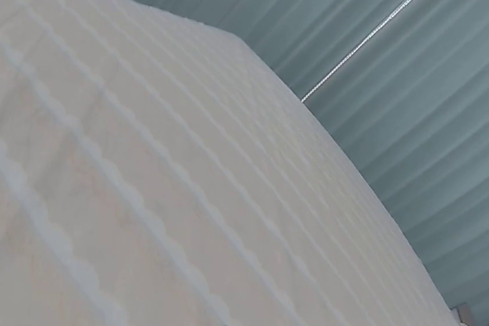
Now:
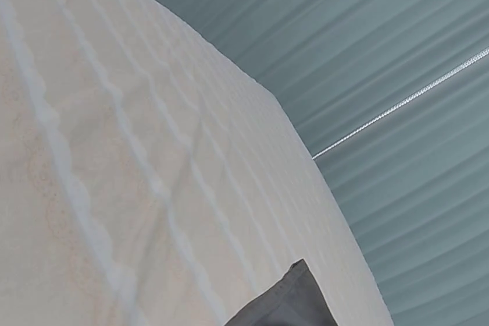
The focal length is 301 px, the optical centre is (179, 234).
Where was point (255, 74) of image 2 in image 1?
[220, 15]
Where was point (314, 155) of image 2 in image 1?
[306, 94]
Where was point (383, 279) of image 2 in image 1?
[413, 223]
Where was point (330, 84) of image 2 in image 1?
[308, 5]
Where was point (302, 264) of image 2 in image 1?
out of view
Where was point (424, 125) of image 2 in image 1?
[431, 32]
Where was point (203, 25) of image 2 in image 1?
out of view
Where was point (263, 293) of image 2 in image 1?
out of view
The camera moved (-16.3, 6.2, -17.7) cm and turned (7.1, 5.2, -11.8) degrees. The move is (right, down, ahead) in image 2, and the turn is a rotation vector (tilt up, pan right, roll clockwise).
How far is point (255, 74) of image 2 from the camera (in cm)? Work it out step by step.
Match in image 1: (220, 15)
Lens distortion: too large to triangulate
Depth ≈ 158.8 cm
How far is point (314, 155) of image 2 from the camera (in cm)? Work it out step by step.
Match in image 1: (306, 94)
Lens distortion: too large to triangulate
Depth ≈ 150.6 cm
